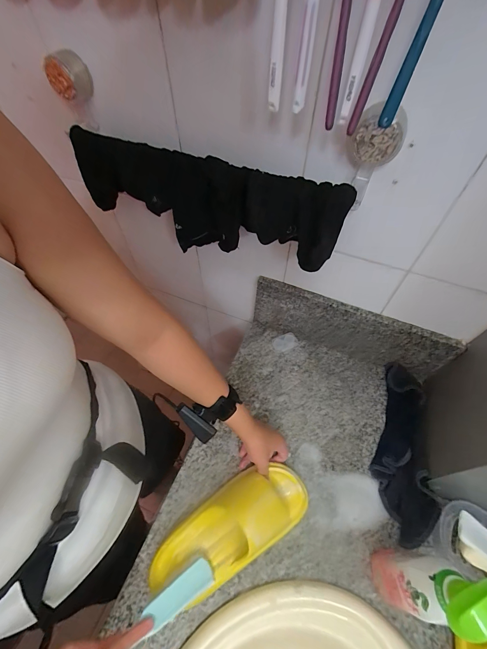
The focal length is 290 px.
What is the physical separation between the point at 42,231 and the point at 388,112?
0.331m

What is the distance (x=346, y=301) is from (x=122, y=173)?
0.463m

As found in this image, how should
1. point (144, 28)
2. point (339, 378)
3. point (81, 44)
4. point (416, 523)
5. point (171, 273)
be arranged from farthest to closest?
point (171, 273) > point (339, 378) > point (416, 523) > point (81, 44) > point (144, 28)

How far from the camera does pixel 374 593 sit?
17.91 inches

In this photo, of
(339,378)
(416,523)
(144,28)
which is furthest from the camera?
(339,378)

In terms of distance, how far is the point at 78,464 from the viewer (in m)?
0.322

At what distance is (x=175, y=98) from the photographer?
0.414 meters

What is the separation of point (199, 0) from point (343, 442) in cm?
68.9

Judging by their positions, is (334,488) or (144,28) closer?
(144,28)

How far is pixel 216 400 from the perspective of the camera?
439 millimetres

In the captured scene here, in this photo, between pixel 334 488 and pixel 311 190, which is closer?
pixel 311 190

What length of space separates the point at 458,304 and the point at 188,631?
660 millimetres

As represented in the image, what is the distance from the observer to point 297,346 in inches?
27.33

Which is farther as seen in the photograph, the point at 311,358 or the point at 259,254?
the point at 311,358

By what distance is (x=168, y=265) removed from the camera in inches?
28.91

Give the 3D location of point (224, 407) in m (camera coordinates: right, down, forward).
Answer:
(-0.029, 0.126, 0.447)

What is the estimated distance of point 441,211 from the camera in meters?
0.445

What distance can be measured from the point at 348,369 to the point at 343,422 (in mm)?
124

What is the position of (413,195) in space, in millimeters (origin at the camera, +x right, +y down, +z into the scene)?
(240, -183, 415)

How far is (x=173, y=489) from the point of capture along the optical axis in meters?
0.527

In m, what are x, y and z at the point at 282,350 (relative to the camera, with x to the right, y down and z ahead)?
(0.091, 0.060, 0.684)

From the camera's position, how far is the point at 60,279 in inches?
10.19

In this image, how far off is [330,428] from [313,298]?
10.48 inches
